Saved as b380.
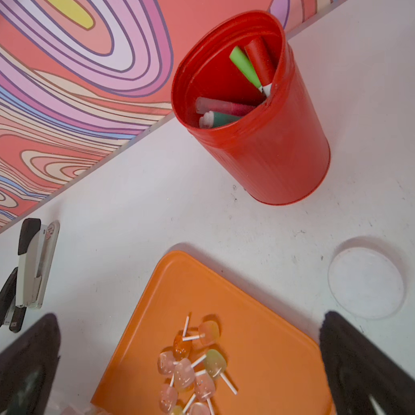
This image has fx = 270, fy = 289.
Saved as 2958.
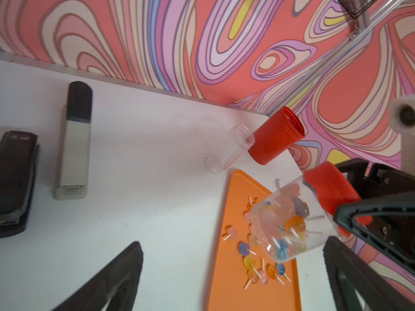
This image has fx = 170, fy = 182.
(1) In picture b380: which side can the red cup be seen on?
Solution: right
